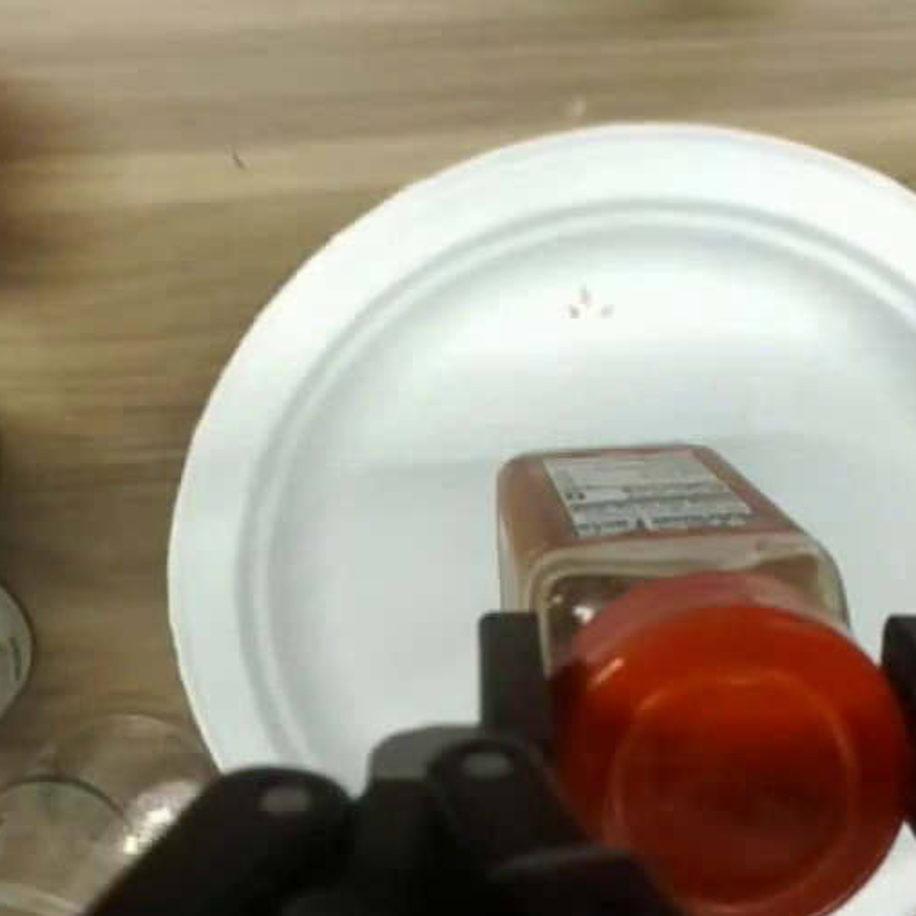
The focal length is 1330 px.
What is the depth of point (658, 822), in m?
0.150
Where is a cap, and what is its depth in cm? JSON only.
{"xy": [734, 786], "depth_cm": 15.0}
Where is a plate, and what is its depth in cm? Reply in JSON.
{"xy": [381, 455], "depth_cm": 31.6}
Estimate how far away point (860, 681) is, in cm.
15.2
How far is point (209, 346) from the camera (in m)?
0.311
